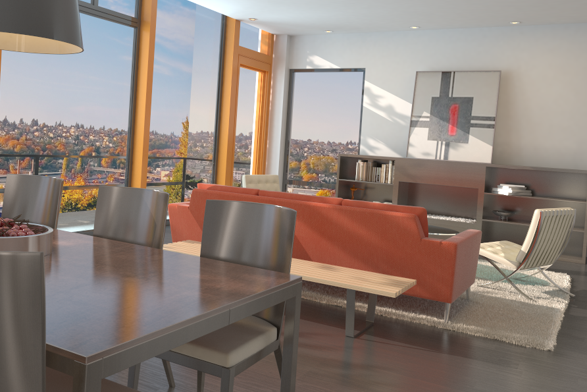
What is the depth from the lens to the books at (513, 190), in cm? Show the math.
Opposite edges: (491, 190), (531, 192)
Actual size across the line of sight: about 54.0 cm
Size in the image = sqrt((531 - 491)^2 + (192 - 190)^2) = 40 px
Focal length: about 580 px
Depth = focal length * actual size / size in the image = 580 * 54.0 / 40 = 783.0 cm
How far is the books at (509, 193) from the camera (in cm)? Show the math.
Opposite edges: (492, 191), (531, 193)
Actual size across the line of sight: about 53.5 cm
Size in the image = sqrt((531 - 492)^2 + (193 - 191)^2) = 39 px
Depth = focal length * actual size / size in the image = 580 * 53.5 / 39 = 795.6 cm
